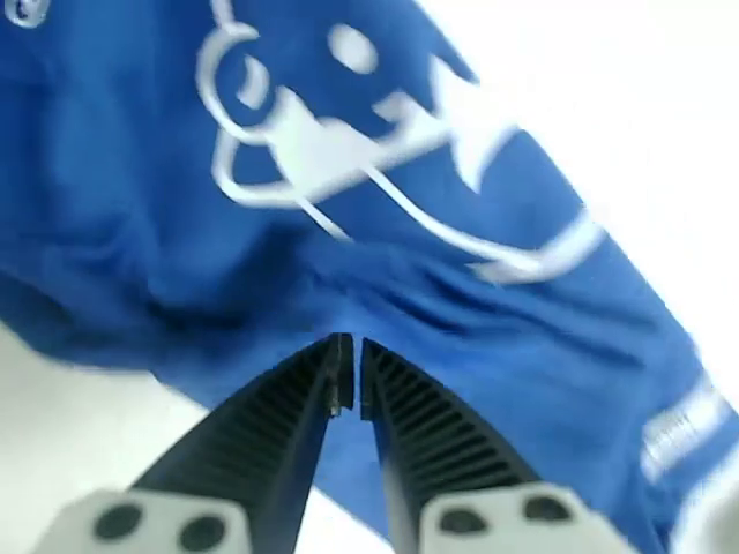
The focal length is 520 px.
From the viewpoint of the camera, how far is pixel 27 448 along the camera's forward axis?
0.157m

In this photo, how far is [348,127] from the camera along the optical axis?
0.150 m

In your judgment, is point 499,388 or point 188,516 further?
point 499,388

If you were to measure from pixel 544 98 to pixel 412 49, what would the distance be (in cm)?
4.1

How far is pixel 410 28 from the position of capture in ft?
0.468

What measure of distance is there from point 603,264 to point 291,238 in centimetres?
9.4

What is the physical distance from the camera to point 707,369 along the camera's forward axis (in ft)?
0.557

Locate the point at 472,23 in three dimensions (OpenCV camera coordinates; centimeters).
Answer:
(2.5, -7.1, 14.6)

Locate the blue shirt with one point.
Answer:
(232, 254)

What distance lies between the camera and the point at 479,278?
15.6cm

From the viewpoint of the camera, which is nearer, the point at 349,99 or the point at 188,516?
the point at 188,516

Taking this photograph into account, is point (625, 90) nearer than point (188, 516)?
No

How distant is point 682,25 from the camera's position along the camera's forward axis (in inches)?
5.98

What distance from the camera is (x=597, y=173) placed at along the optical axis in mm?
157

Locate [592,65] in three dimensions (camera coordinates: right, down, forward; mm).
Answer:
(61, -62, 152)

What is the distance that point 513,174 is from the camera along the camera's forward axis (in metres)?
0.155

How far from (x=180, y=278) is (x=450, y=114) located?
0.090 metres

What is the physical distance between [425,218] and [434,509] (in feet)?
0.305
